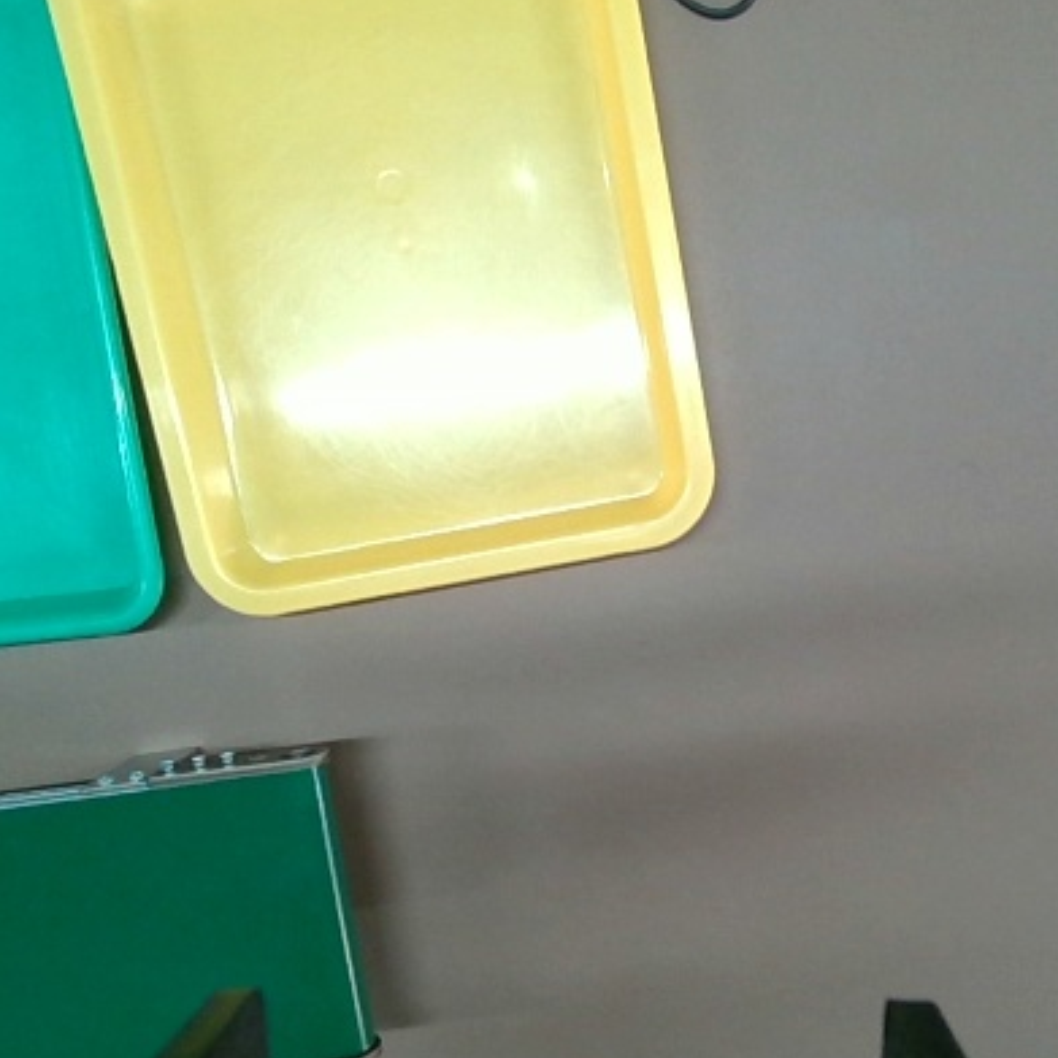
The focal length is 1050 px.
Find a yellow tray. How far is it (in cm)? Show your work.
Location: (385, 204)
Endpoints: (125, 308), (672, 216)
Size in the image = sqrt((672 - 125)**2 + (308 - 216)**2) = 555 px
Physical size ~ 26.5 cm
Distance = focal length * physical size / size in the image = 1050 * 26.5 / 555 = 50.1 cm
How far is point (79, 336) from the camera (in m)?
0.521
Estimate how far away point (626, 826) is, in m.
0.572
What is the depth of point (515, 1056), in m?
0.591
